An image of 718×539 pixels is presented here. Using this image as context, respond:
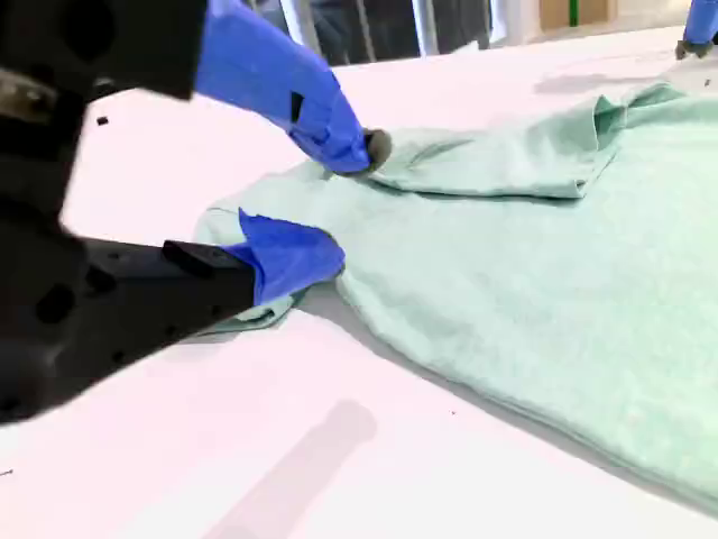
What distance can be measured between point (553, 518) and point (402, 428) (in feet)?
0.147

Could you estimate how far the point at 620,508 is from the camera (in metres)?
0.106

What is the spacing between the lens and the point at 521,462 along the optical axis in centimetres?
12.1

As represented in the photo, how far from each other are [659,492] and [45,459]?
17.6 centimetres

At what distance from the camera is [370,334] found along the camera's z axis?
179mm

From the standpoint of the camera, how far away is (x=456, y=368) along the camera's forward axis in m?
0.148

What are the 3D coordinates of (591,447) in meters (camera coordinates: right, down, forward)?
(0.050, 0.050, 0.119)

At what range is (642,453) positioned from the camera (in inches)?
4.49

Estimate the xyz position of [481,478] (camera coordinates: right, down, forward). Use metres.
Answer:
(0.024, 0.059, 0.119)

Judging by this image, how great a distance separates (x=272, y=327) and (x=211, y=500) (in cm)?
7.7

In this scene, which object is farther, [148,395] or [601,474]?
[148,395]

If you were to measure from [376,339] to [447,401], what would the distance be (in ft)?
0.135

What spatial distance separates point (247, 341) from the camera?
0.192 m

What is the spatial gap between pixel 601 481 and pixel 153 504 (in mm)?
115

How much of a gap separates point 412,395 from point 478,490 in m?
0.037

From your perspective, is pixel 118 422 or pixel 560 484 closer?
pixel 560 484

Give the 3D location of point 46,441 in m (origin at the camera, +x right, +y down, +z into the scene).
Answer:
(-0.113, 0.067, 0.166)

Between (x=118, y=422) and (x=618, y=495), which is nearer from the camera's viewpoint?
(x=618, y=495)

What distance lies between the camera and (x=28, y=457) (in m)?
0.162

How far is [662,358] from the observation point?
0.137 m

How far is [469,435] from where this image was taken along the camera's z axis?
0.131m
